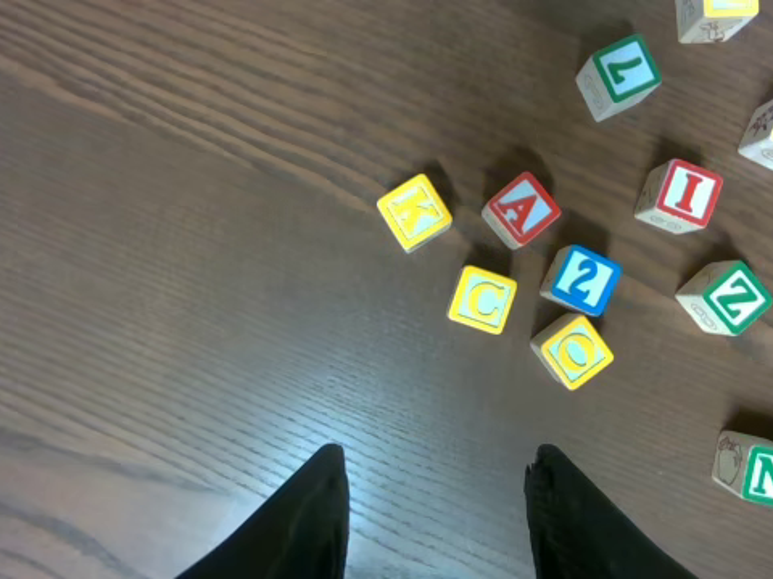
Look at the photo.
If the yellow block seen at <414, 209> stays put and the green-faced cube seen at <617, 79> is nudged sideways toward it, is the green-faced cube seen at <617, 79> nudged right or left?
Left.
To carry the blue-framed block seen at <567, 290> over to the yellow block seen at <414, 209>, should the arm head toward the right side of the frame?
No.
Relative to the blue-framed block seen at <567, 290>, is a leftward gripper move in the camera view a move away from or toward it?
Away from.
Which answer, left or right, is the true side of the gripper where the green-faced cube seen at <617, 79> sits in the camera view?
Right.
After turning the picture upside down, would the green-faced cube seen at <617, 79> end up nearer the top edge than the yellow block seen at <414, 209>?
No.
